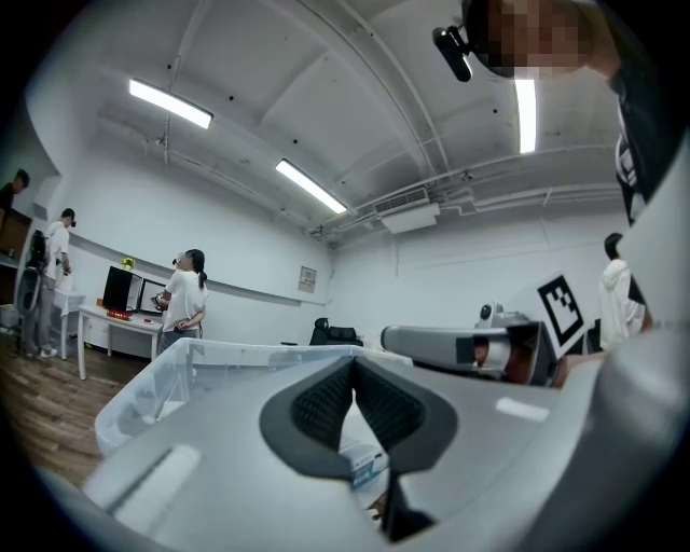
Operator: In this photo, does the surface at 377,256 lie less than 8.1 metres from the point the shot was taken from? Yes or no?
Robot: yes
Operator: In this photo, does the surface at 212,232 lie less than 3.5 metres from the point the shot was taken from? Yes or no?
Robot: yes
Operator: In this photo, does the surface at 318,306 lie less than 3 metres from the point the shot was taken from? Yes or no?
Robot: no
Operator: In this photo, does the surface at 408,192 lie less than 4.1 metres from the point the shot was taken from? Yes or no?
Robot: yes
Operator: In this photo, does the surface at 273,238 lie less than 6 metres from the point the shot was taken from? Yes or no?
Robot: yes
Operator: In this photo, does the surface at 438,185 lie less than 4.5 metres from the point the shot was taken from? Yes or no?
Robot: yes
